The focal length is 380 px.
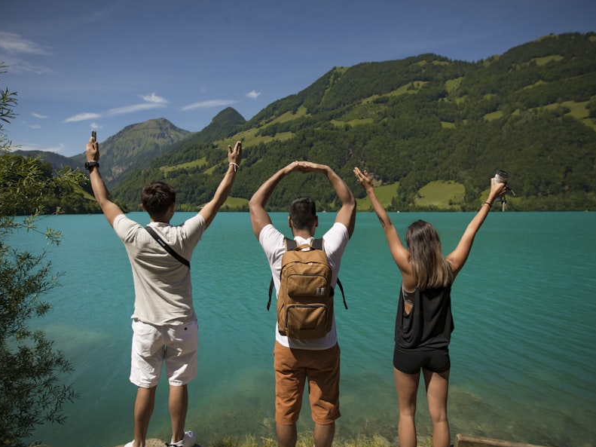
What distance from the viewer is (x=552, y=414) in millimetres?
8722

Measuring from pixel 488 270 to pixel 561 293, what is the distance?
6.86 meters

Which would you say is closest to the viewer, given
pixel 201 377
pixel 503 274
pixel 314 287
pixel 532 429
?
pixel 314 287

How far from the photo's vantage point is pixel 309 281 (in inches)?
130

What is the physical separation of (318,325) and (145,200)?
2.11m

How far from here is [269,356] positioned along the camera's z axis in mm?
12633

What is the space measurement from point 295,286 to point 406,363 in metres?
1.50

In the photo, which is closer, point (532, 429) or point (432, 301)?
point (432, 301)

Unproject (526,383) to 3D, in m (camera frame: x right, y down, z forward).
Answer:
(6.08, 4.27, 10.34)

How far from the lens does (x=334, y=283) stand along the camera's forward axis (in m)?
3.50

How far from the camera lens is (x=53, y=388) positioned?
638 centimetres

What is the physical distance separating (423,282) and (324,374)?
1.28 m

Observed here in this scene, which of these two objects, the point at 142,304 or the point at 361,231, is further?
the point at 361,231

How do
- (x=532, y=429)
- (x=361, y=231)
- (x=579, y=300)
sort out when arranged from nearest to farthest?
(x=532, y=429), (x=579, y=300), (x=361, y=231)

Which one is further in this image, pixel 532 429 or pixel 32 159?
pixel 532 429

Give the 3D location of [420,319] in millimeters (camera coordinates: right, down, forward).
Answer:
(1198, 951, 3769)

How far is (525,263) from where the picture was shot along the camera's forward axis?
31.9 meters

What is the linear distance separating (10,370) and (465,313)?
670 inches

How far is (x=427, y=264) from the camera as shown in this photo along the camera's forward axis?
368cm

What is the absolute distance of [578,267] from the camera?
2997cm

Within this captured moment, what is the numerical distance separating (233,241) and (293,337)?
47.2 metres

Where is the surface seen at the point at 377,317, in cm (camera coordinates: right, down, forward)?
(350, 416, 1681)

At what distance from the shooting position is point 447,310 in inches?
150
